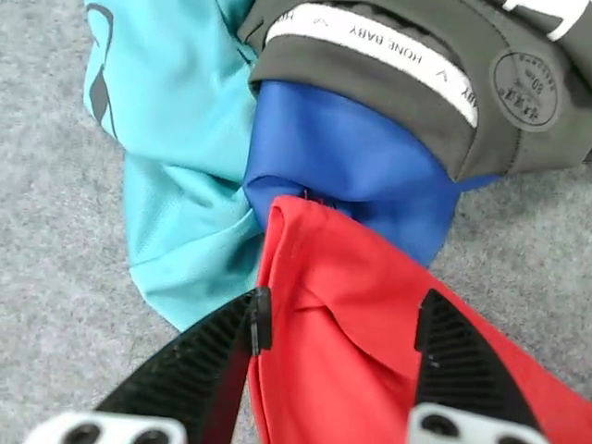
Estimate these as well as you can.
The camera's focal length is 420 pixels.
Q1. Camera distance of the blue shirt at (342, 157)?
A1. The depth is 16.4 cm.

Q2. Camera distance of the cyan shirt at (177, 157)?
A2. The depth is 17.0 cm.

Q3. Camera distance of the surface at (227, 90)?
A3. The depth is 17.4 cm.

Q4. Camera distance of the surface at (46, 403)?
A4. The depth is 20.3 cm.

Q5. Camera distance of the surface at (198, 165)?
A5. The depth is 17.0 cm.

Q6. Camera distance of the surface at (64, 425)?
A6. The depth is 7.1 cm.

